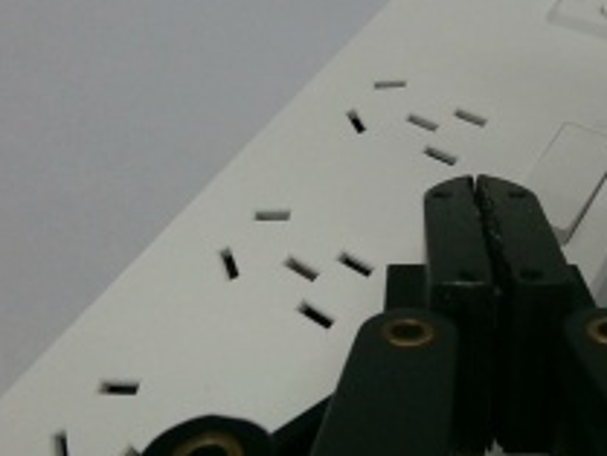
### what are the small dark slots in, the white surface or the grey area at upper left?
They're in the white surface.

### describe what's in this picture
A black gripper with closed jaws is over a white surface marked with groups of short dark slots, with a plain grey area at the upper left.

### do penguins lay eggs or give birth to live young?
Penguins lay eggs.

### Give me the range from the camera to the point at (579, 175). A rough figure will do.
121 millimeters.

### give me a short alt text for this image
Black robot gripper above a white panel with clusters of small dark slots.

